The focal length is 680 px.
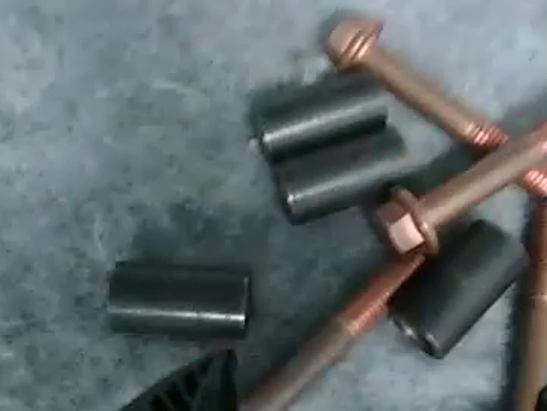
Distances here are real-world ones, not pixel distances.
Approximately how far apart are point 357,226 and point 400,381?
0.137ft

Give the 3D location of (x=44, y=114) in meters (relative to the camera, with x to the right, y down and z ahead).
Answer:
(-0.063, -0.025, 0.194)

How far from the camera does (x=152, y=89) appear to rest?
0.196m

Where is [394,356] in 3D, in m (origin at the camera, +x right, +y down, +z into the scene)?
(0.031, 0.038, 0.171)

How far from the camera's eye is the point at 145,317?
0.162 meters

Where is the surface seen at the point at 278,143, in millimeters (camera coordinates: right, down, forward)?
(1, -16, 175)

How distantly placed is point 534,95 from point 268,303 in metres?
0.096

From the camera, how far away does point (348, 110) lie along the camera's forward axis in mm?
176

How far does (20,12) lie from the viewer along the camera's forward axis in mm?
204

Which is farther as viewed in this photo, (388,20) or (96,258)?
(388,20)

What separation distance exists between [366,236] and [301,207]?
0.022 metres

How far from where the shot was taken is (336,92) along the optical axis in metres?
0.177

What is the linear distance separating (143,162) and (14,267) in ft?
0.142

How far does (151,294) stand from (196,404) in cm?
6.2

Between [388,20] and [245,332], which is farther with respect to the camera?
[388,20]

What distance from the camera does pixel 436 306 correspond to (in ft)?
0.526

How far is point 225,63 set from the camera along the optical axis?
7.84 inches

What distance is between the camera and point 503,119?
19.3 centimetres

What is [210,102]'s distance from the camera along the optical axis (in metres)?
0.195

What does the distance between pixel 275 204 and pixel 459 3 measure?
0.273 feet

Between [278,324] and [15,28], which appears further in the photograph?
[15,28]
